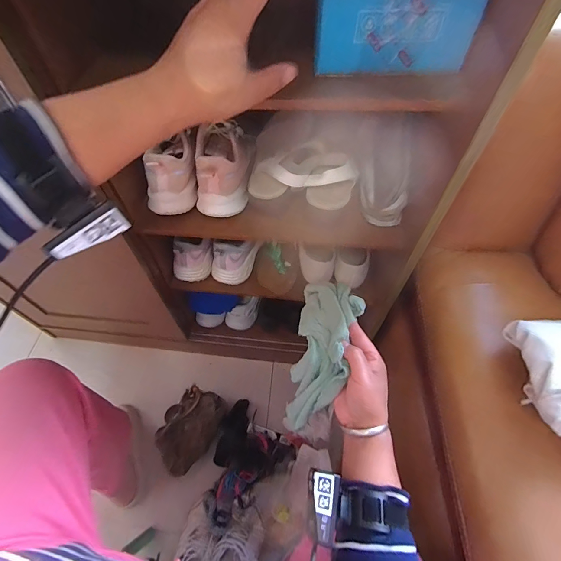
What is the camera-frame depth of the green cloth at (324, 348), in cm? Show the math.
Edges: (328, 282), (302, 430)
Physical size across the line of sight ≈ 21.3 cm
Size in pixels = sqrt((328 - 302)^2 + (430 - 282)^2) = 150 px
Focal length ≈ 320 px
Depth = focal length * physical size / size in pixels = 320 * 21.3 / 150 = 45.4 cm
